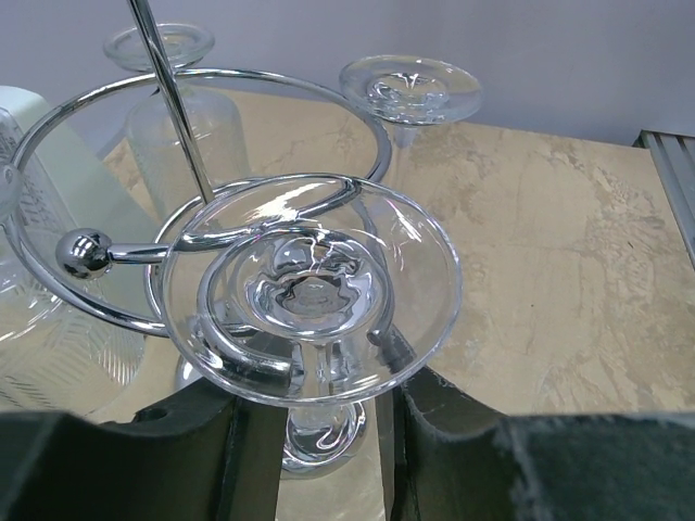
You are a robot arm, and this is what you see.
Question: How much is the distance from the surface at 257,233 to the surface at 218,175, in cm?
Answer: Somewhere around 17.0 centimeters.

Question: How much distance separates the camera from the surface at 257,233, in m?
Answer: The surface at 257,233 sits about 0.108 meters away.

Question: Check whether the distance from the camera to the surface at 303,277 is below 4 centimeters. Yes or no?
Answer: No

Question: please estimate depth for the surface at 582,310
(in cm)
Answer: 40.4 centimeters.

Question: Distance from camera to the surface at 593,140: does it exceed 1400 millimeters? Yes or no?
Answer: No

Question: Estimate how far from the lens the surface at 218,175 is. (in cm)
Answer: Somewhere near 26.0 centimeters.

